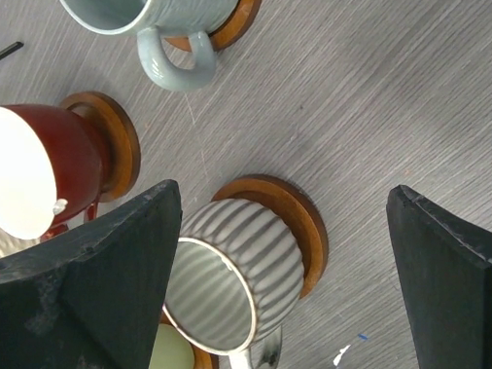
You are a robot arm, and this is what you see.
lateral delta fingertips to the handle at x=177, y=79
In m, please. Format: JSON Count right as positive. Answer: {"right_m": -0.068}
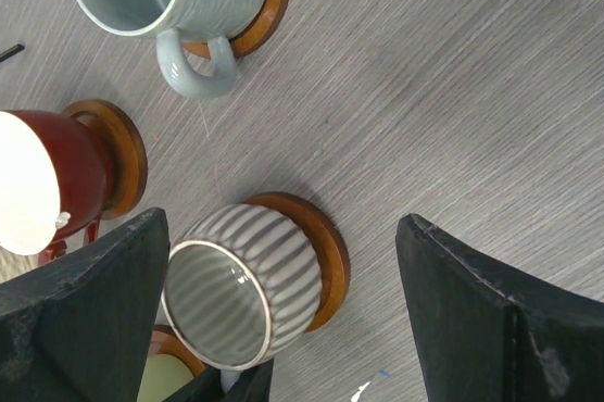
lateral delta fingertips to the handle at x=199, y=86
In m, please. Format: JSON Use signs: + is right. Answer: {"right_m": -0.050}
